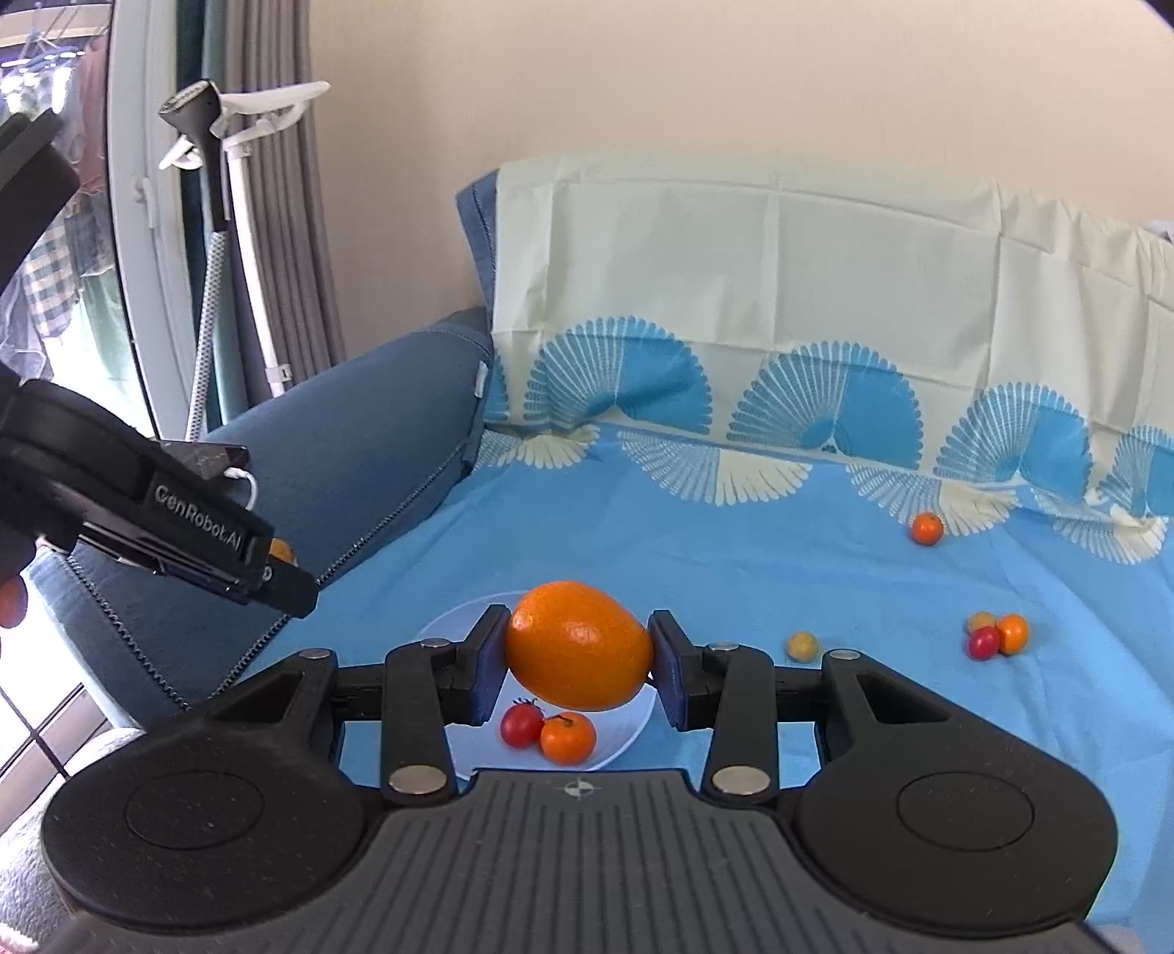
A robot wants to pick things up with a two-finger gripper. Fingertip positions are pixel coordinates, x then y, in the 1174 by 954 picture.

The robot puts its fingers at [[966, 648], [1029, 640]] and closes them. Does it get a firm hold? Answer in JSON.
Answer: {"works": true}

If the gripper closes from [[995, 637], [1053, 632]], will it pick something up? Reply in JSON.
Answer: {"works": false, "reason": "finger_hits_object"}

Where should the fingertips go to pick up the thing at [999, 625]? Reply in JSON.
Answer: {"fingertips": [[991, 602], [1028, 668]]}

